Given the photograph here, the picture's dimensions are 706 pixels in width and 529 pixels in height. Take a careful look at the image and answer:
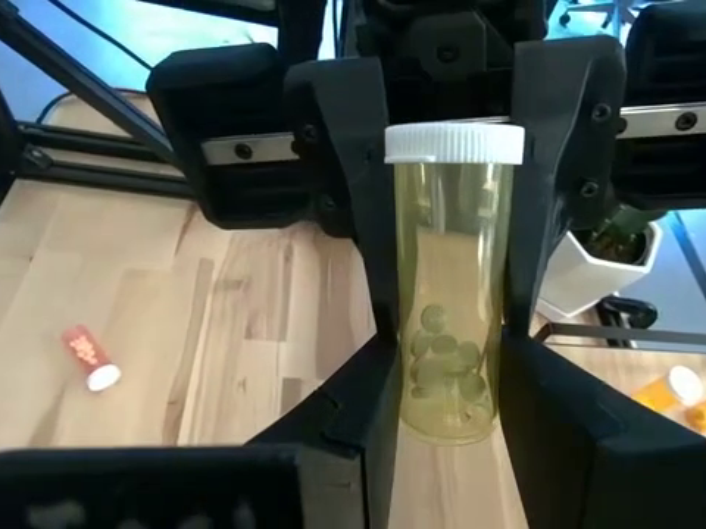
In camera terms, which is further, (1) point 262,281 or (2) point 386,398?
(1) point 262,281

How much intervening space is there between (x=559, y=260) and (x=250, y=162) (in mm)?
435

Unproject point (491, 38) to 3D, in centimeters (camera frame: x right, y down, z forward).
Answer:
(4.5, -7.3, 15.0)

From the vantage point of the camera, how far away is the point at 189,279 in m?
0.541

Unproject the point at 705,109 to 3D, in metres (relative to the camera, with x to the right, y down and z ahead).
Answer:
(0.116, -0.051, 0.144)

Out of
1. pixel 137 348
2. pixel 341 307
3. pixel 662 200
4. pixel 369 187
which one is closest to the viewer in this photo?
pixel 369 187

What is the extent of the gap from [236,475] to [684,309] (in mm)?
2257

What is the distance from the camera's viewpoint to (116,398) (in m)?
0.459

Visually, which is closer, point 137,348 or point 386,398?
point 386,398

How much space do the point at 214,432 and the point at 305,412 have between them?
427 millimetres

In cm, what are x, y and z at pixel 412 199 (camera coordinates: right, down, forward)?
(1.2, -1.3, 9.5)

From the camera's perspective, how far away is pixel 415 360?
98mm

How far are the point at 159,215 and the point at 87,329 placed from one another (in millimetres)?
156

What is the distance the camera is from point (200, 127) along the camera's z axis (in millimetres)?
167

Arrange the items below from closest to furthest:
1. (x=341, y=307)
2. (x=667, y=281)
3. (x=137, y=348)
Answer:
1. (x=137, y=348)
2. (x=341, y=307)
3. (x=667, y=281)

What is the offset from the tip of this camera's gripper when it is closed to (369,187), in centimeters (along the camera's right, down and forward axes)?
(-1.8, -3.9, 1.9)

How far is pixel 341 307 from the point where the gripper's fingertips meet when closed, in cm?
44.7

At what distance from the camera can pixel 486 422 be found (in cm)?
9.8

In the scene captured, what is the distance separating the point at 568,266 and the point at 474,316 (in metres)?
0.465

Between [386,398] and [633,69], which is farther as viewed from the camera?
[633,69]

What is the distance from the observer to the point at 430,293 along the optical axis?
96 mm

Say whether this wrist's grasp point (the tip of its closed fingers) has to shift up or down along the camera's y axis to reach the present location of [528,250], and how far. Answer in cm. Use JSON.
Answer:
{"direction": "up", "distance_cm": 2.2}

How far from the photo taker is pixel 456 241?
0.093m

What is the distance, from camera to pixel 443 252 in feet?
0.309

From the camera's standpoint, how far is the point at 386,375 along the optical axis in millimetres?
80

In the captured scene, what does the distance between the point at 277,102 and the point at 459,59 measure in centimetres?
6.1

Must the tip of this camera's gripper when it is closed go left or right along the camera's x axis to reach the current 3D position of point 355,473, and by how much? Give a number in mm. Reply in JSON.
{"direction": "left", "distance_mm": 22}
